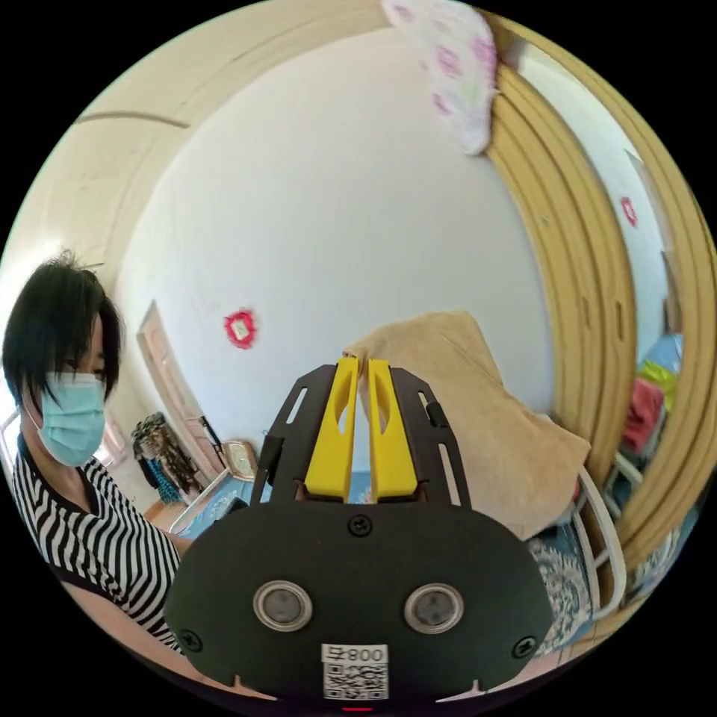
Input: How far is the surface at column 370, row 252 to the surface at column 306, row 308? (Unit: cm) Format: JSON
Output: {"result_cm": 37.9}
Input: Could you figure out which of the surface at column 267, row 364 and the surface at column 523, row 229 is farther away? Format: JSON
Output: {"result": "surface at column 267, row 364"}
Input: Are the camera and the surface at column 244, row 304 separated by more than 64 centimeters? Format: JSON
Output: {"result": true}
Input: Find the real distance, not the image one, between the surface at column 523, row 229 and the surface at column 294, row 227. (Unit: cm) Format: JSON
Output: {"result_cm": 98.4}
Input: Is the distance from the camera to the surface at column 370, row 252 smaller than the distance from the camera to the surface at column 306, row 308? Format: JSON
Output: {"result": true}
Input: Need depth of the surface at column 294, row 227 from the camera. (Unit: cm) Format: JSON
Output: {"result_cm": 80.6}
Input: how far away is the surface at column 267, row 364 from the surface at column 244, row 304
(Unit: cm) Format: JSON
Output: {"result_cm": 35.9}
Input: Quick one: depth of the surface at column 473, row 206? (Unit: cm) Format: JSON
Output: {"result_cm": 61.4}
